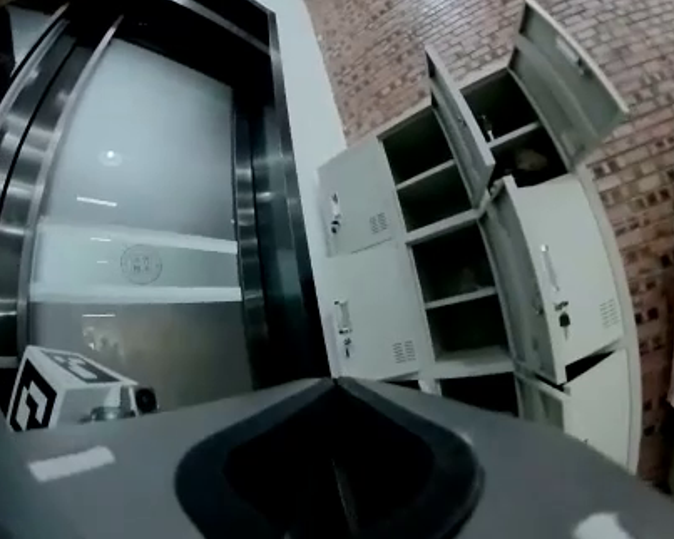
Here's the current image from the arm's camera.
Question: So how far away from us is the lockers at <474, 256> in this picture (inches)? Answer in a sentence.
Answer: From the viewpoint of this photo, the lockers at <474, 256> are 35.6 inches away.

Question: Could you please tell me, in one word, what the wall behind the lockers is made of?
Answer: Brick

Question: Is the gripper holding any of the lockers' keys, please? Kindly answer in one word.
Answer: No

Question: Assess if the spot at <291, 59> is at a larger distance from the camera than the spot at <243, 143>. True or false?
Answer: True

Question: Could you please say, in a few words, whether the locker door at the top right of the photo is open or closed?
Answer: It is open

Question: Tell me the distance from the viewpoint to the spot at <350, 156>. Use inches. Answer in a sentence.
Answer: The distance between the lens and the spot at <350, 156> is 38.7 inches.

